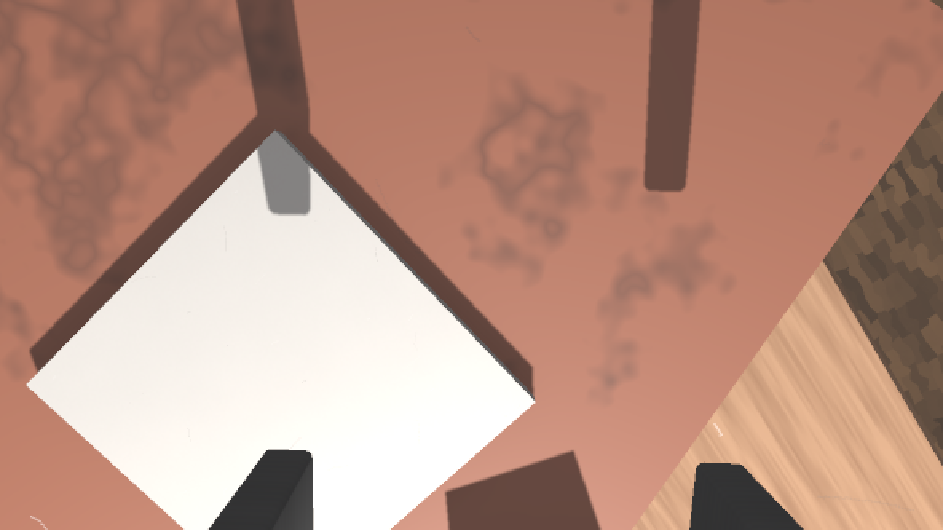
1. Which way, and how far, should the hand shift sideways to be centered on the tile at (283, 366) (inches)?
left: 2.4 inches
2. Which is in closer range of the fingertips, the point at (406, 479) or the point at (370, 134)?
the point at (406, 479)
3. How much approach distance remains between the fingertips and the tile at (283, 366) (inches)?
around 1.7 inches
